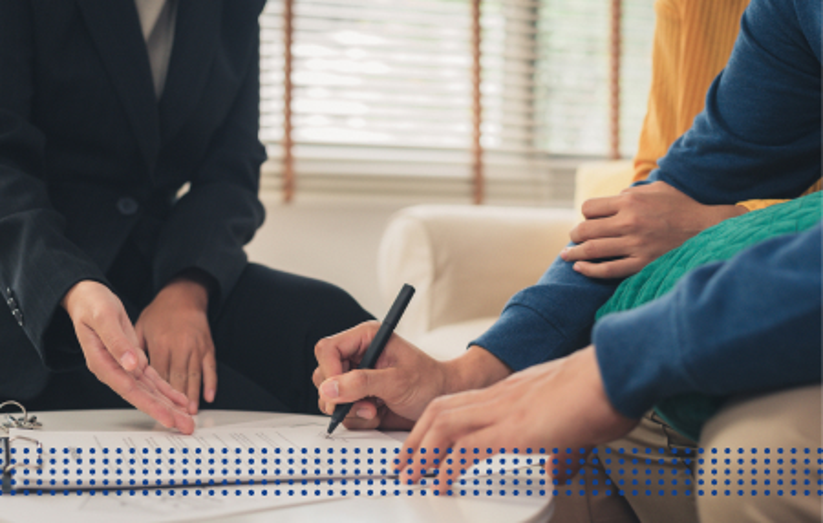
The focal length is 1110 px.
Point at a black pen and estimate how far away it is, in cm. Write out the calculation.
Location: (375, 348)
Endpoints: (326, 436), (410, 286)
Span in pixels = √((410 − 326)² + (436 − 286)²) = 172 px
Physical span ≈ 14.7 cm
Depth = focal length × physical span / span in pixels = 1110 × 14.7 / 172 = 94.9 cm
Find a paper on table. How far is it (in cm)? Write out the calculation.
Location: (202, 458)
Endpoints: (19, 461), (399, 447)
Span in pixels = √((399 − 19)² + (461 − 447)²) = 380 px
Physical span ≈ 28.9 cm
Depth = focal length × physical span / span in pixels = 1110 × 28.9 / 380 = 84.4 cm
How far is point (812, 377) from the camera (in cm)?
73.5
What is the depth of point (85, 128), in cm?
121.8
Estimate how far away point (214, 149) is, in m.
1.341
